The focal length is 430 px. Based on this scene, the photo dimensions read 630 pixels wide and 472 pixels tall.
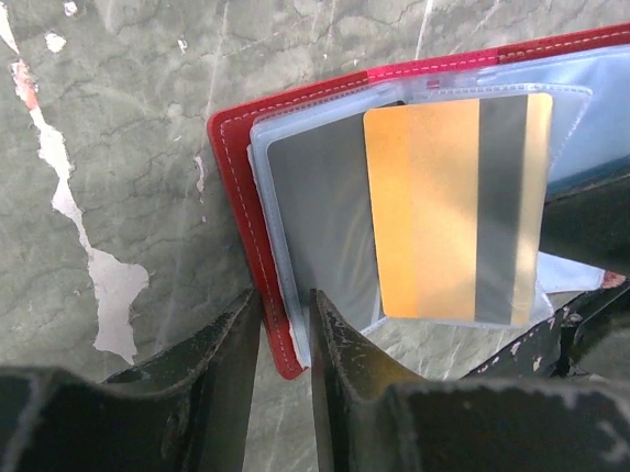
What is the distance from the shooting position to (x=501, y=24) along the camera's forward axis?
7.31 inches

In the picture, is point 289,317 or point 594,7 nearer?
point 289,317

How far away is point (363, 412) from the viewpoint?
0.043 meters

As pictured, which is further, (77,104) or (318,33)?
(318,33)

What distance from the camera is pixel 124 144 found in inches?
4.49

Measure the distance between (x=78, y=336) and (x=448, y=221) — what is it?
119mm

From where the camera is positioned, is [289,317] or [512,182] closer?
[512,182]

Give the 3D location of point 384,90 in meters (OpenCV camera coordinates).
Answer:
(0.022, -0.046, 0.137)

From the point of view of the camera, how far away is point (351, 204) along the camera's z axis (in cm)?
14.6

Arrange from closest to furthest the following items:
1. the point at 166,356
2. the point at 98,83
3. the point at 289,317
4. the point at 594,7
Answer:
1. the point at 166,356
2. the point at 98,83
3. the point at 289,317
4. the point at 594,7

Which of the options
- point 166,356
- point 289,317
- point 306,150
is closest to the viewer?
point 166,356

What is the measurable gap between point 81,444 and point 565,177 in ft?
0.494

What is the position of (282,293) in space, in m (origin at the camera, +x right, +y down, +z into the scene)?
(-0.011, 0.020, 0.148)

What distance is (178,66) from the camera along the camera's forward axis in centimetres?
11.7

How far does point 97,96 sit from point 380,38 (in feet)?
0.315

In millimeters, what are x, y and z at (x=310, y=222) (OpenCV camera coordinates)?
(-2, -4, 141)

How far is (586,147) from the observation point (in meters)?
0.137

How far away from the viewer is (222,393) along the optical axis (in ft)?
0.272

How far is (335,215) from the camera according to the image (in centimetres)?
14.4

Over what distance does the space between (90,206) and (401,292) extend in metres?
0.110

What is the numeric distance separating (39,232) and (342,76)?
0.102 m

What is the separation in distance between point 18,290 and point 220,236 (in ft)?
0.188

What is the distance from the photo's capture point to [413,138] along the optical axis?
0.438 feet
